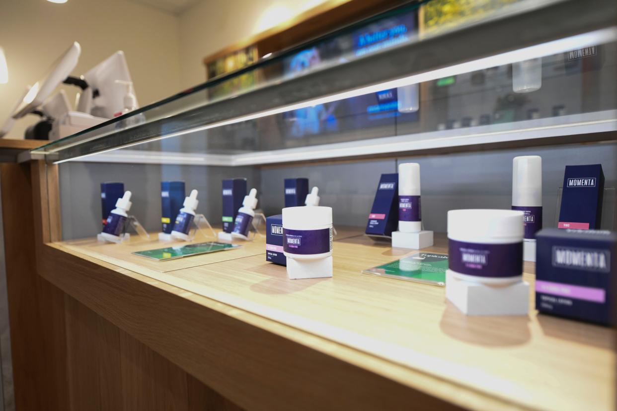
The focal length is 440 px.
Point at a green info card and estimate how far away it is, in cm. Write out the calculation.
Position in the image: (185, 250)
Endpoints: (133, 252), (239, 245)
Apparent size = sqrt((239 - 133)^2 + (252 - 245)^2) = 106 px
True size: about 18.2 cm
Distance from the camera = focal length * true size / apparent size = 440 * 18.2 / 106 = 75.5 cm
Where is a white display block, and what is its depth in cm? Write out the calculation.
Position in the image: (487, 297)
Endpoints: (445, 291), (529, 303)
Apparent size = sqrt((529 - 445)^2 + (303 - 291)^2) = 85 px
True size: about 7.4 cm
Distance from the camera = focal length * true size / apparent size = 440 * 7.4 / 85 = 38.3 cm
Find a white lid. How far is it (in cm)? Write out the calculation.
Position in the image: (486, 225)
Endpoints: (448, 224), (524, 226)
Apparent size = sqrt((524 - 448)^2 + (226 - 224)^2) = 76 px
True size: about 6.6 cm
Distance from the camera = focal length * true size / apparent size = 440 * 6.6 / 76 = 38.2 cm
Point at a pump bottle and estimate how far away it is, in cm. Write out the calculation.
Position in the image: (528, 192)
Endpoints: (525, 155), (531, 240)
Apparent size = sqrt((531 - 525)^2 + (240 - 155)^2) = 85 px
True size: about 11.1 cm
Distance from the camera = focal length * true size / apparent size = 440 * 11.1 / 85 = 57.5 cm
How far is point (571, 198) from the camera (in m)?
0.57
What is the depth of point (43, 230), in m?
0.99
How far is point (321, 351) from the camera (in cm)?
35.2
